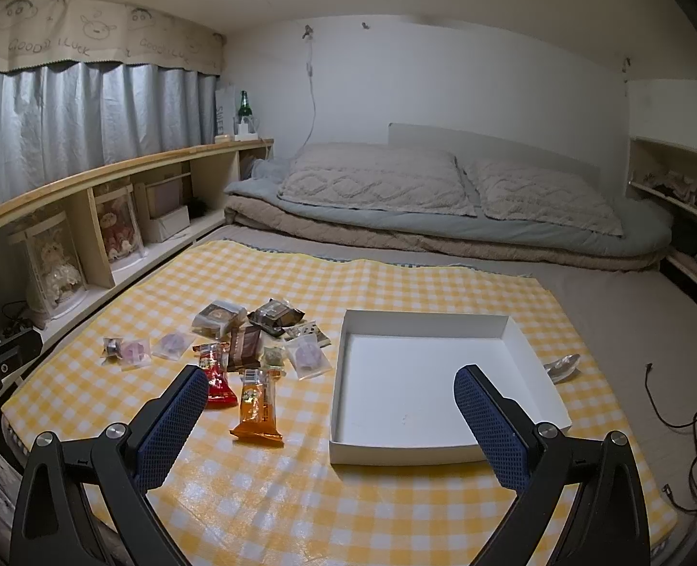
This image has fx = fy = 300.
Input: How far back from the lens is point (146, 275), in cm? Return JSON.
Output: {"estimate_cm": 65.5}
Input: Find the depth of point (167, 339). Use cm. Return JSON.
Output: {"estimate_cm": 44.7}
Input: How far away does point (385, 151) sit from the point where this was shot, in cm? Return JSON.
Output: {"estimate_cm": 116.1}
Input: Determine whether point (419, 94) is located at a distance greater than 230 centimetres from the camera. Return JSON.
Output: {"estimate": false}
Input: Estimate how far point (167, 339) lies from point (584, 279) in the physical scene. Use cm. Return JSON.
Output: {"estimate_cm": 118.8}
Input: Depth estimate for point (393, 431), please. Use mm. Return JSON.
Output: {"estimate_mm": 348}
